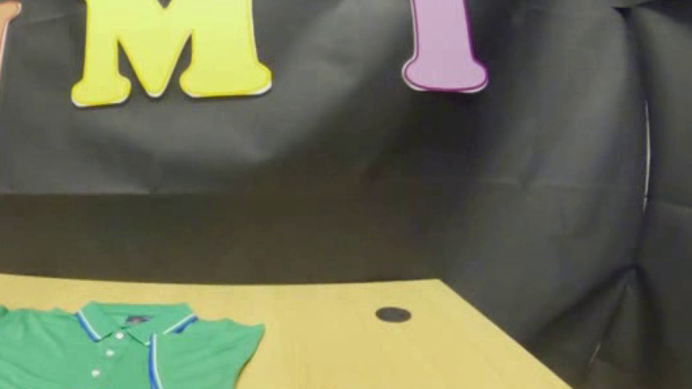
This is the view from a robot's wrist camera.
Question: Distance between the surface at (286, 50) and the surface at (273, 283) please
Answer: 44.3 centimetres

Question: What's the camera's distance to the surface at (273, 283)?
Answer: 69.2 centimetres

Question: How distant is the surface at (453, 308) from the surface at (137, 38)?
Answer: 71.5 centimetres

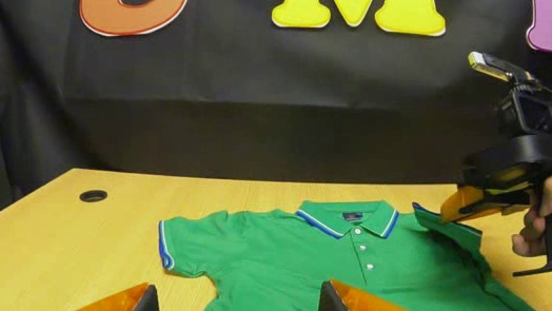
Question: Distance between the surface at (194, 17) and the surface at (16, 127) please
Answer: 53.8 centimetres

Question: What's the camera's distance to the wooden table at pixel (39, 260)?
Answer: 33.0 centimetres

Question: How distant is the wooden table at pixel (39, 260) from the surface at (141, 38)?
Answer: 50.2 centimetres

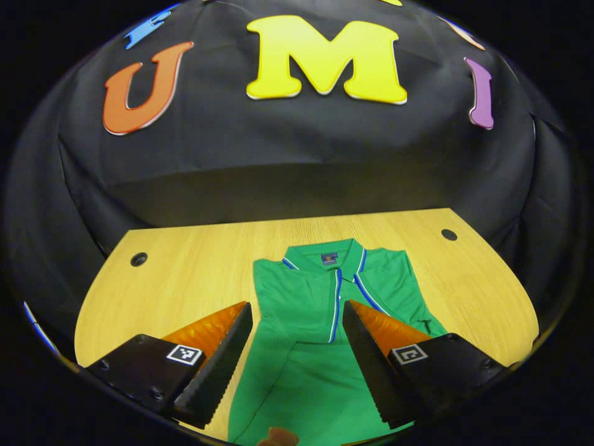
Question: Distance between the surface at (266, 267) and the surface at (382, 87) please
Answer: 48.1 centimetres

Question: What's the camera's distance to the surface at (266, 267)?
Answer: 35.5 centimetres

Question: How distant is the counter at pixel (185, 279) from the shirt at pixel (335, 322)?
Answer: 28.8 centimetres

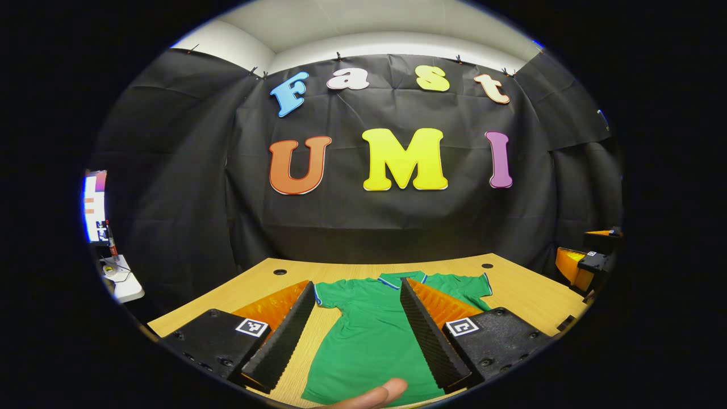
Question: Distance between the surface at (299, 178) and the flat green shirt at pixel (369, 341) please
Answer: 70.3 centimetres

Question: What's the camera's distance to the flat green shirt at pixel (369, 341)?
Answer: 26.7 centimetres

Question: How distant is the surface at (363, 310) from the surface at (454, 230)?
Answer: 51.4 centimetres

